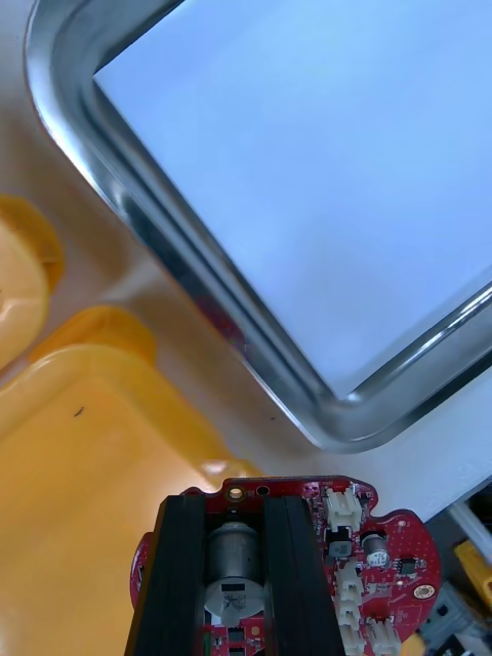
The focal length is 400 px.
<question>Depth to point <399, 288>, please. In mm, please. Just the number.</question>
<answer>231</answer>
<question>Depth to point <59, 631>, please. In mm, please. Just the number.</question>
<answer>273</answer>
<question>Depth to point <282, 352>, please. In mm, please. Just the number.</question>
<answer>226</answer>
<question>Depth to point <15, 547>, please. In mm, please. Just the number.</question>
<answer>243</answer>
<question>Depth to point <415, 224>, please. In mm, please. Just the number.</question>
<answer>220</answer>
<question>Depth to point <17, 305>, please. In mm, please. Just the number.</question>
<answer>131</answer>
